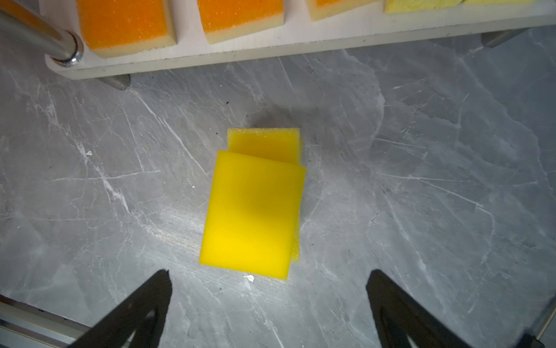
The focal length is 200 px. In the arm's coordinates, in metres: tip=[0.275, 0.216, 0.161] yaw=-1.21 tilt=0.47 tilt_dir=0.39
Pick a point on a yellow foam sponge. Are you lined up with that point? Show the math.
Yellow foam sponge: pixel (257, 186)
Where the gripper would land: (274, 238)
Error right in the image ≈ -0.014 m
Error up in the image ≈ 0.039 m
Image right, in the arm's axes = (cos(yaw), sin(yaw)) = (cos(-1.21), sin(-1.21)) = (0.353, -0.936)
Image up, in the arm's axes = (-sin(yaw), cos(yaw)) = (0.936, 0.353)
Move = error right * image right + error up * image up = -0.014 * (0.353, -0.936) + 0.039 * (0.936, 0.353) = (0.032, 0.027) m
New position = tip + move = (0.275, 0.216) + (0.032, 0.027) = (0.307, 0.243) m
Length of the move = sqrt(0.032^2 + 0.027^2) = 0.042 m
Lined up (within 0.02 m)? 0.042 >= 0.02, so no
